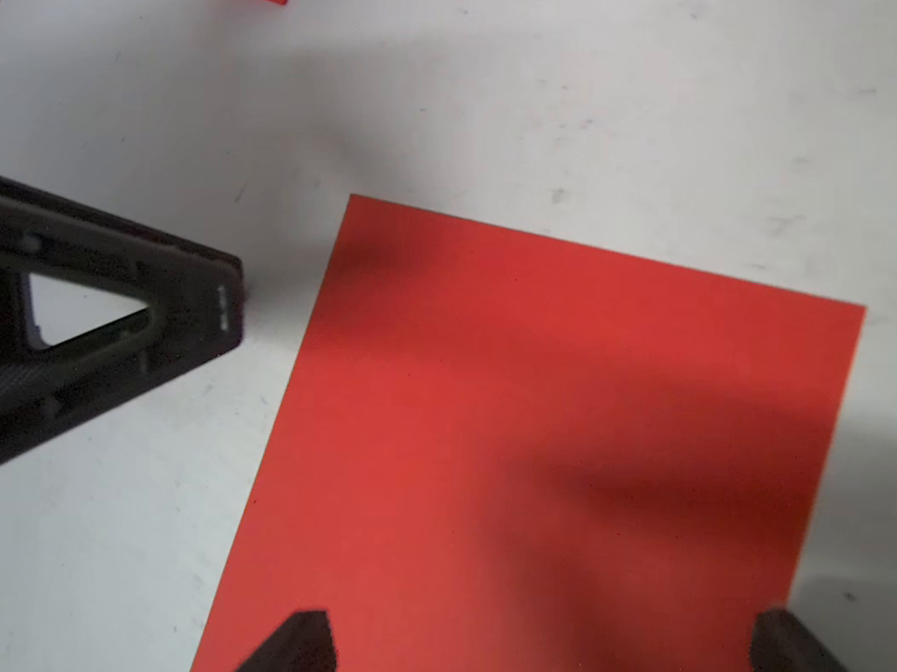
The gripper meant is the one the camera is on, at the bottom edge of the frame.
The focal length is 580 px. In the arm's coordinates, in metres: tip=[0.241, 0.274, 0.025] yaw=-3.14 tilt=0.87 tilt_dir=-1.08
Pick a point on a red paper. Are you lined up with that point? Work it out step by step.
Red paper: pixel (535, 486)
Where the gripper would land if lowered straight down: (594, 615)
Offset right in the image ~ -0.013 m
Offset up in the image ~ 0.023 m
Image right, in the arm's axes = (cos(yaw), sin(yaw)) = (cos(-3.14), sin(-3.14)) = (-1.000, -0.002)
Image up, in the arm's axes = (-sin(yaw), cos(yaw)) = (0.002, -1.000)
Move = offset right * image right + offset up * image up = -0.013 * (-1.000, -0.002) + 0.023 * (0.002, -1.000) = (0.013, -0.023) m
Target = tip + move = (0.241, 0.274) + (0.013, -0.023) = (0.254, 0.251) m
Length of the move = sqrt(0.013**2 + (-0.023)**2) = 0.026 m
Lined up (within 0.02 m)? 0.026 >= 0.02, so no
